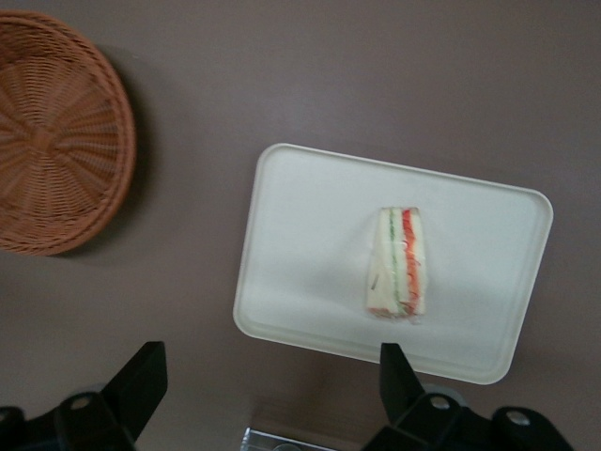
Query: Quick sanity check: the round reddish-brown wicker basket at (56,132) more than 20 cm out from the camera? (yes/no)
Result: yes
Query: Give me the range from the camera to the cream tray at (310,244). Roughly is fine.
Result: about 49 cm
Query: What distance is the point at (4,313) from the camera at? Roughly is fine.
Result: about 54 cm
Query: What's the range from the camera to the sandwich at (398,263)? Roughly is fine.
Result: about 43 cm
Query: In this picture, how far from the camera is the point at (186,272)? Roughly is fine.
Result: about 51 cm
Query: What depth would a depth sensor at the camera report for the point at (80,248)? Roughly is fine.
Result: about 52 cm
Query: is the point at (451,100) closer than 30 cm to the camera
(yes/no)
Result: no
